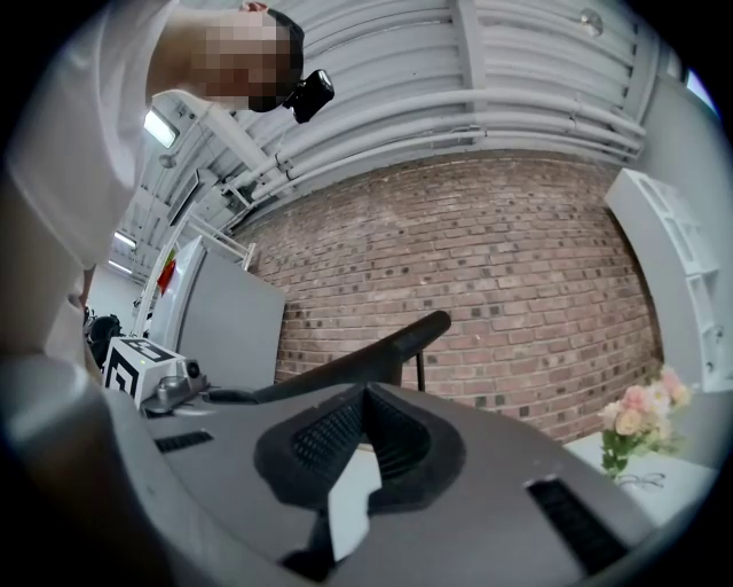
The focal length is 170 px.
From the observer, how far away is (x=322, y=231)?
1147 mm

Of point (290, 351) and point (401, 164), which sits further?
point (401, 164)

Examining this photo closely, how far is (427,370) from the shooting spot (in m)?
0.629

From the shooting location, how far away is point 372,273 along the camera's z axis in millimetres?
877

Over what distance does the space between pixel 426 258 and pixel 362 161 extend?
109.6 cm

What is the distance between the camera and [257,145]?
1.194 m

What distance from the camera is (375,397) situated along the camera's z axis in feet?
0.320

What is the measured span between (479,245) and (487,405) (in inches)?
26.84

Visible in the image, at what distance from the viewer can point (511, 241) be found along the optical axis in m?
0.675

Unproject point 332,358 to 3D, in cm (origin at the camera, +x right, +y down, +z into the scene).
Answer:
(-16.6, 31.5, 78.7)

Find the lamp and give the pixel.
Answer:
(367, 350)

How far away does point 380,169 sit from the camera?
1213 millimetres

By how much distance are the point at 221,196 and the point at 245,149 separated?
597 mm

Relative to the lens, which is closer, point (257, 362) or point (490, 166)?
point (257, 362)

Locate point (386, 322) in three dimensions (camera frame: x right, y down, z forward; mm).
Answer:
(83, 137, 760)

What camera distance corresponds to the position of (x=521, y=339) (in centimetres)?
53.2

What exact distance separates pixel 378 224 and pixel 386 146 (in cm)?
64.1

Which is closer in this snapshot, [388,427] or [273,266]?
[388,427]
